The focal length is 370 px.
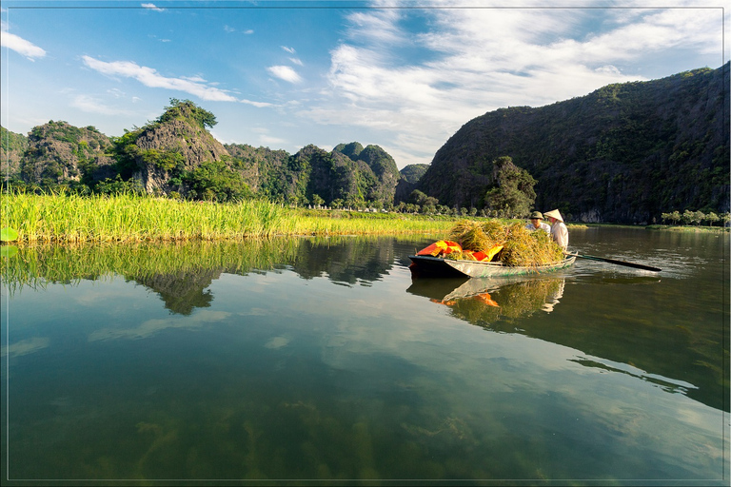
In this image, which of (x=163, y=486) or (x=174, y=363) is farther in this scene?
(x=174, y=363)

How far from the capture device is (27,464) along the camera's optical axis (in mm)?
2254

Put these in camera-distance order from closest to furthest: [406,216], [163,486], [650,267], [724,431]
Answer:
[163,486] → [724,431] → [650,267] → [406,216]

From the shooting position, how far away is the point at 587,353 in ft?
14.9

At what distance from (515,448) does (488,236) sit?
777 cm

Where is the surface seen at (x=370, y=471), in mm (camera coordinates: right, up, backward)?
(33, -1420, -2326)

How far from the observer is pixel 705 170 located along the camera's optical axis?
76.0 meters

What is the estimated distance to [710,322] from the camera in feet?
19.9

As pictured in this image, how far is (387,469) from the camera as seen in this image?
2354 millimetres

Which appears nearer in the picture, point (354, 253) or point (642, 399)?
point (642, 399)

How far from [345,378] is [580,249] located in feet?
63.6

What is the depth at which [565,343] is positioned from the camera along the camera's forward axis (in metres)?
4.85

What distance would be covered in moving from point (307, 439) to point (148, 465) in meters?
0.98

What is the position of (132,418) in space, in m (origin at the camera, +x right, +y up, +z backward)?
(-1.71, -1.29, -2.75)

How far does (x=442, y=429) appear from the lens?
282cm

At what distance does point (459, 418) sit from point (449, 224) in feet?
117

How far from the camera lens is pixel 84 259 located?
937cm

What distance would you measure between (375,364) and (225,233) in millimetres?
13583

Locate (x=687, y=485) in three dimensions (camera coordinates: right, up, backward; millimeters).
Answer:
(2056, -1546, -2383)

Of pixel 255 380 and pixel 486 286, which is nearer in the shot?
pixel 255 380

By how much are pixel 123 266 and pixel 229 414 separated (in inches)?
294

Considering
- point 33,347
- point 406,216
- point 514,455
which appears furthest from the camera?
point 406,216

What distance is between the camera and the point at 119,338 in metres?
4.36
